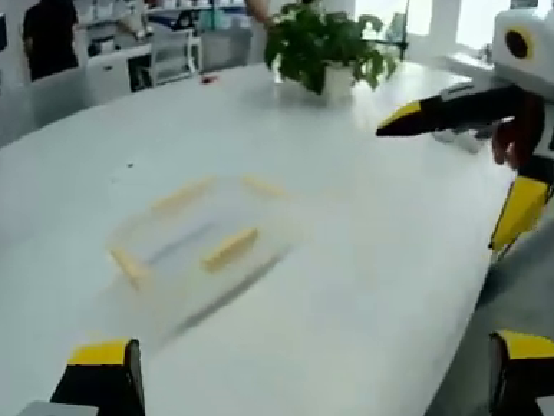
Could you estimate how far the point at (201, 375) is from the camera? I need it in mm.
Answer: 235
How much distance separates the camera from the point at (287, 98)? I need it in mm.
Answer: 869
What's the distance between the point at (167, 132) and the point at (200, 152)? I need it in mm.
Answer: 157
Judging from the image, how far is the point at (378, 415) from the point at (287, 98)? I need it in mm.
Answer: 837
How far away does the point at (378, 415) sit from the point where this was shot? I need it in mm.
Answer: 199
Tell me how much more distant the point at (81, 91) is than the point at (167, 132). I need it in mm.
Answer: 298
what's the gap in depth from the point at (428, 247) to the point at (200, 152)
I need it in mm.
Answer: 217
